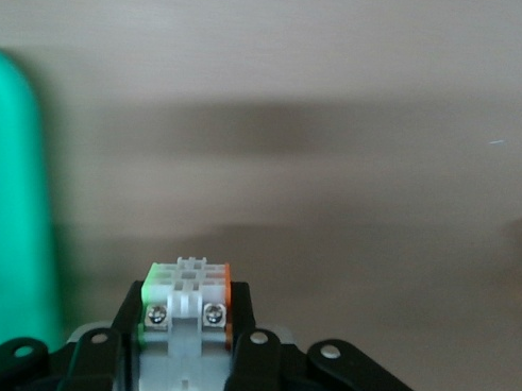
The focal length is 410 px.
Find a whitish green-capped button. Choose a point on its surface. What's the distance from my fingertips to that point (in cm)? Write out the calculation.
Where the fingertips would meet: pixel (189, 305), depth: about 16.4 cm
Whitish green-capped button: pixel (188, 286), depth: about 12.9 cm
Ahead = object depth - fingertip depth = 12.9 - 16.4 = -3.5 cm
Right of the fingertips: about 0.2 cm
Down from the fingertips: about -2.0 cm
Straight-line distance = sqrt(ahead^2 + right^2 + down^2) = sqrt((-3.5)^2 + 0.2^2 + (-2.0)^2) = 4.0 cm
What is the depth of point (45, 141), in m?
0.222
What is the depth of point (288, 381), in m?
0.105
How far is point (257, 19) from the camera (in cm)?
20.4
